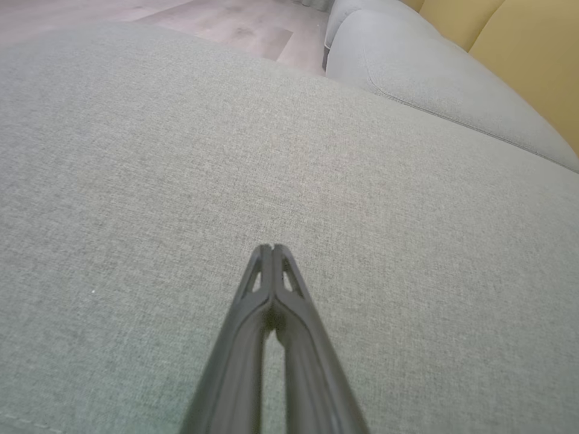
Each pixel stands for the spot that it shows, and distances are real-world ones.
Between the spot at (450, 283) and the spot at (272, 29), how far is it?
Approximately 231.4 centimetres.
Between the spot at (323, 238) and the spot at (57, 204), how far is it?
Approximately 15.5 centimetres.
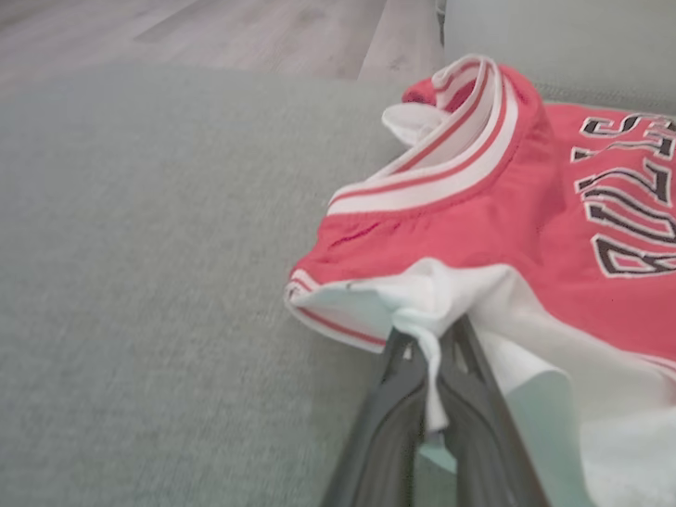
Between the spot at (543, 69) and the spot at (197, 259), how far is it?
Approximately 50.1 centimetres.
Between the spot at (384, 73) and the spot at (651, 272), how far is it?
Approximately 137.7 centimetres.
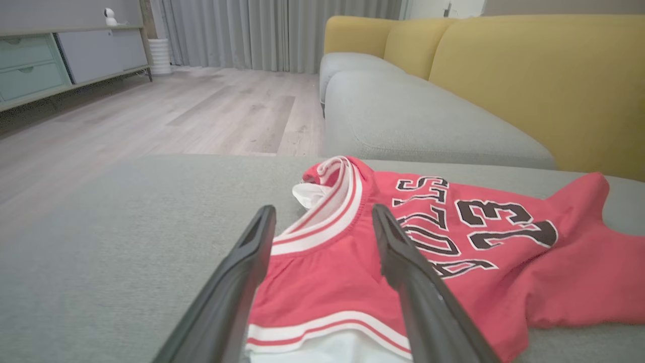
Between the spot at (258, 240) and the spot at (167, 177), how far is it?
Approximately 32.8 centimetres.
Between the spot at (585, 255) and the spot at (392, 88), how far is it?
Approximately 86.7 centimetres.
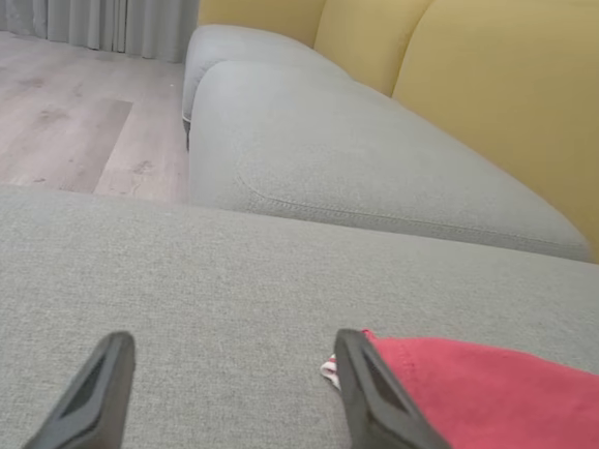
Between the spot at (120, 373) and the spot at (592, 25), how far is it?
Approximately 111.9 centimetres.
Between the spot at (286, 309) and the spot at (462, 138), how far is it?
Approximately 108.3 centimetres.
